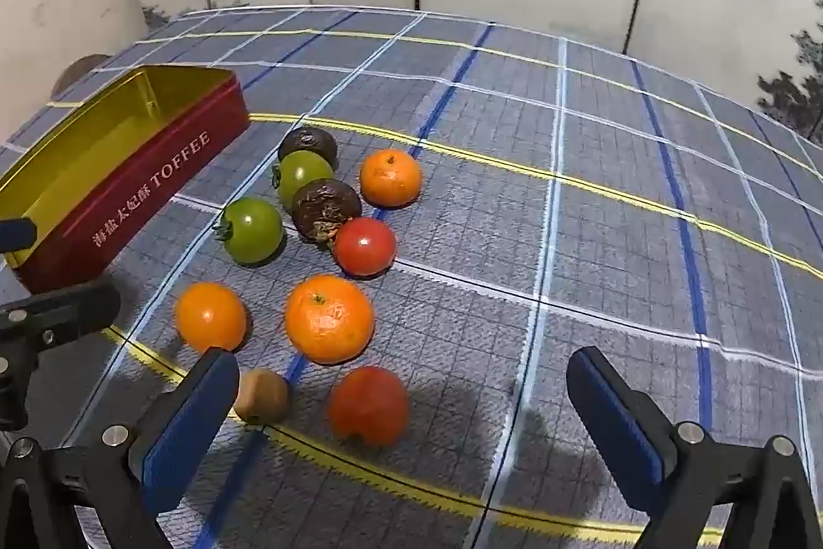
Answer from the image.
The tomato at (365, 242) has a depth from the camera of 195 mm.
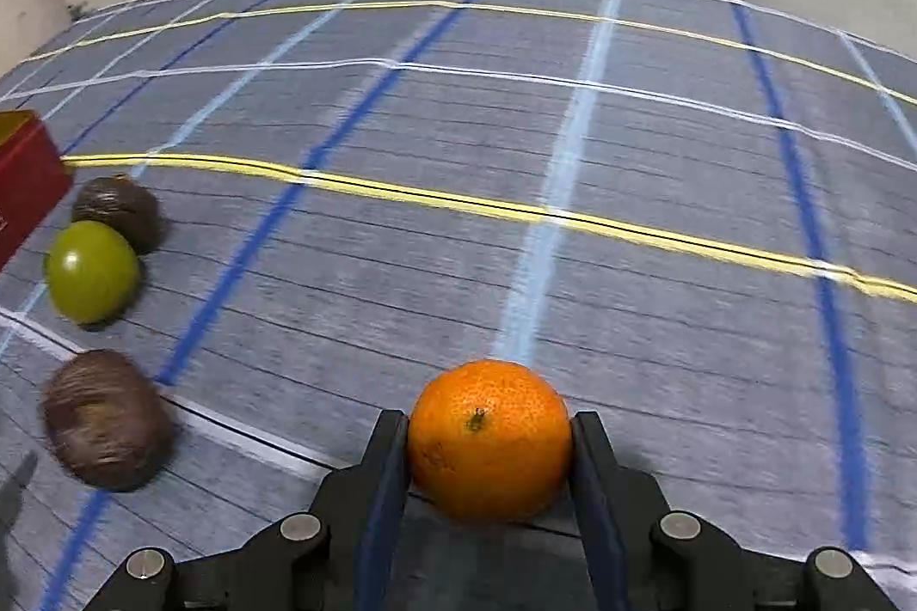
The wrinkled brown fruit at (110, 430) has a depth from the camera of 113 mm.
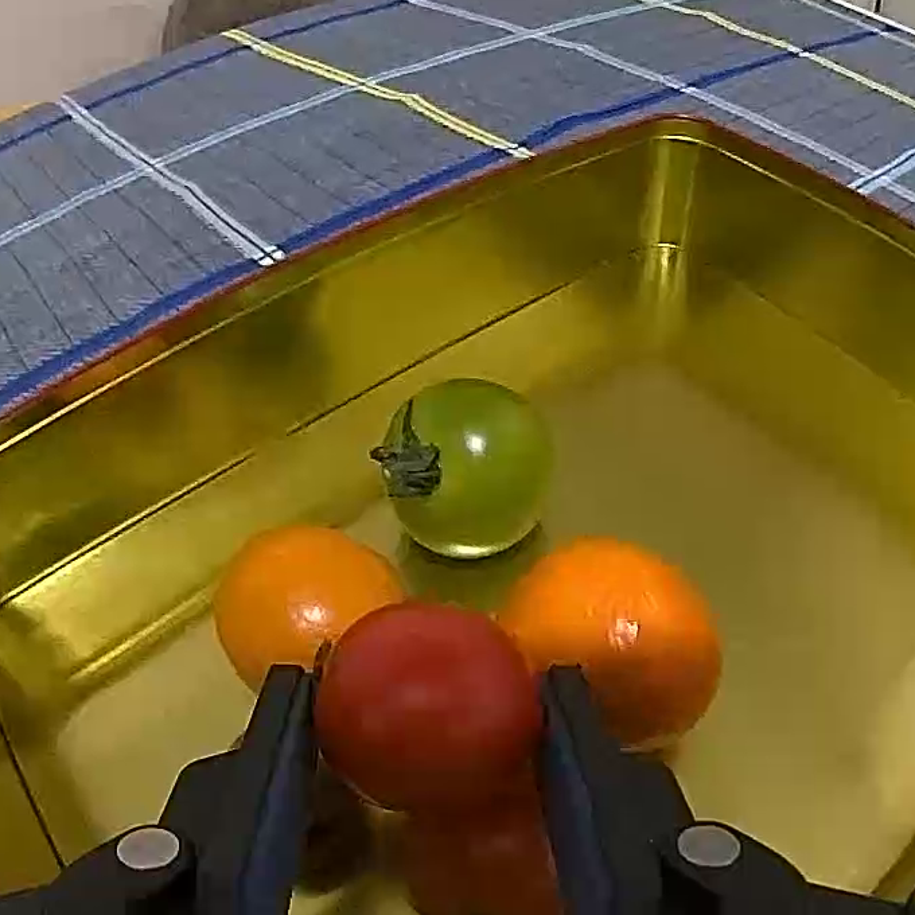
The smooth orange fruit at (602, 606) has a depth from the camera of 128 mm.
